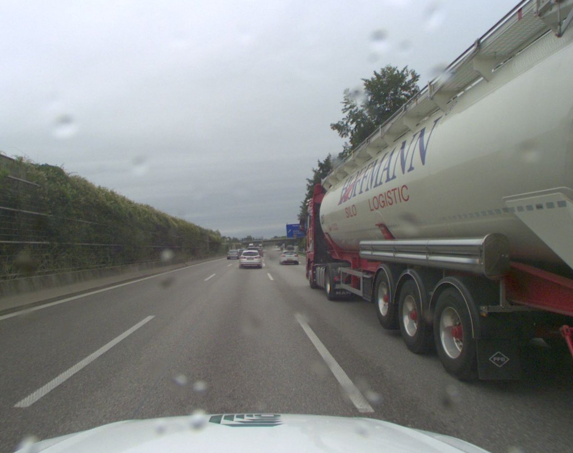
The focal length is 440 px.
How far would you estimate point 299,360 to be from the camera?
19.4 ft

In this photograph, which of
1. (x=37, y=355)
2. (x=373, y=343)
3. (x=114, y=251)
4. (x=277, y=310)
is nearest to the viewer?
(x=37, y=355)

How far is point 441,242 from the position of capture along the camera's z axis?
5.62 metres

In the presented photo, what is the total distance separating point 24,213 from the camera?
542 inches

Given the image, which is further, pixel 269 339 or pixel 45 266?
pixel 45 266

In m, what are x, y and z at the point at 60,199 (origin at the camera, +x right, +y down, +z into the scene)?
(-8.87, -1.05, 16.36)

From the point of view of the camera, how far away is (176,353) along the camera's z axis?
625 cm

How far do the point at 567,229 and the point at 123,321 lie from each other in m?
8.09

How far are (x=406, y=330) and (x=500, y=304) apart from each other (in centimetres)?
259

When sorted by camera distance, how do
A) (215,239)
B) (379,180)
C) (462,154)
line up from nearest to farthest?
(462,154) → (379,180) → (215,239)

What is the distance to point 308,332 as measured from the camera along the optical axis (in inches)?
312

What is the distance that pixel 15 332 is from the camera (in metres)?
7.73

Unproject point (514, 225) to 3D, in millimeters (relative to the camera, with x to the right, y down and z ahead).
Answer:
(2226, 3, 4634)

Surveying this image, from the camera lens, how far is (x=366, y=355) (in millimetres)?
6242

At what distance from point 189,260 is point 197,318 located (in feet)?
115

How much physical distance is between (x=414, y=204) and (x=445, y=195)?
1.04 meters

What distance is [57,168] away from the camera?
16.5m

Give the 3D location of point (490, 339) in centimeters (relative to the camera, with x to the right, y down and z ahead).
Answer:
(199, 112, 455)

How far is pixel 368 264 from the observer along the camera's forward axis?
35.3 ft

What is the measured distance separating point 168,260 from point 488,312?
1243 inches

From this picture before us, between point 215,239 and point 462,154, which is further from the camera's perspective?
point 215,239

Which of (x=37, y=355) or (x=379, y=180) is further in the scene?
(x=379, y=180)

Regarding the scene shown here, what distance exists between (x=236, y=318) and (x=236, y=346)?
2.74 metres
